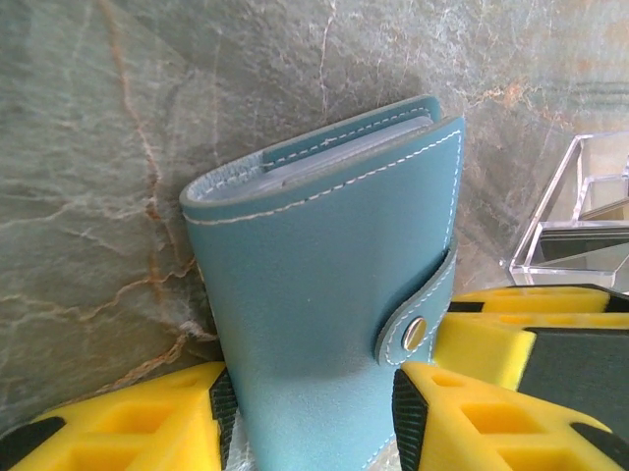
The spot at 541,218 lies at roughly 23 cm from the camera.
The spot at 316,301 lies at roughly 8 cm from the camera.
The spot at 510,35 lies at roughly 14 cm from the camera.
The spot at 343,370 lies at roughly 9 cm from the camera.
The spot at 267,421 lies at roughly 9 cm from the camera.
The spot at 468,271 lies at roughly 18 cm from the camera.
